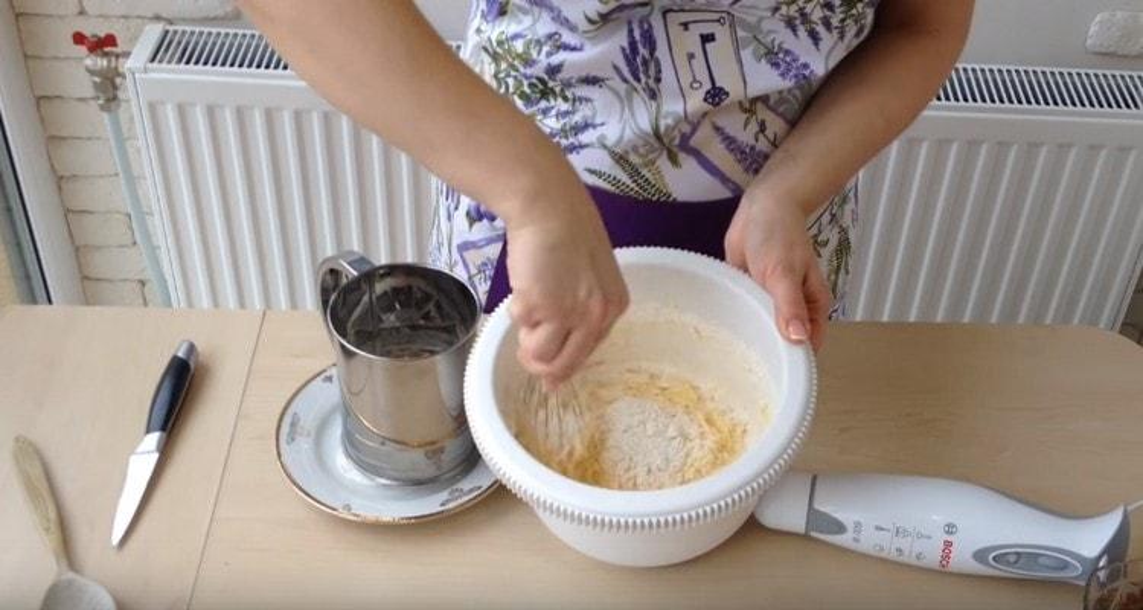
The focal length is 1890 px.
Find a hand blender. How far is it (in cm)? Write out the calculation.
Location: (944, 525)
Edges: (761, 500), (1126, 549)
Size in pixels = √((1126 - 761)² + (549 - 500)²) = 368 px
Physical size ≈ 23.9 cm
Depth = focal length × physical size / size in pixels = 1890 × 23.9 / 368 = 122.7 cm
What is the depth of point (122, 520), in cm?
125.2
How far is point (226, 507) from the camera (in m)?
1.27
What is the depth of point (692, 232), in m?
1.38
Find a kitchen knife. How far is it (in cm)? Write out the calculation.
Location: (154, 436)
Edges: (113, 545), (189, 342)
Size in pixels = √((189 - 113)² + (545 - 342)²) = 217 px
Physical size ≈ 15.1 cm
Depth = focal length × physical size / size in pixels = 1890 × 15.1 / 217 = 131.5 cm
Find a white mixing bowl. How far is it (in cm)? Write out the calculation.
Location: (666, 507)
Edges: (526, 500), (785, 342)
Size in pixels = √((785 - 526)² + (500 - 342)²) = 303 px
Physical size ≈ 19.1 cm
Depth = focal length × physical size / size in pixels = 1890 × 19.1 / 303 = 119.1 cm
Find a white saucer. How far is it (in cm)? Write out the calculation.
Location: (349, 481)
Edges: (278, 426), (461, 510)
Size in pixels = √((461 - 278)² + (510 - 426)²) = 201 px
Physical size ≈ 13.6 cm
Depth = focal length × physical size / size in pixels = 1890 × 13.6 / 201 = 127.9 cm
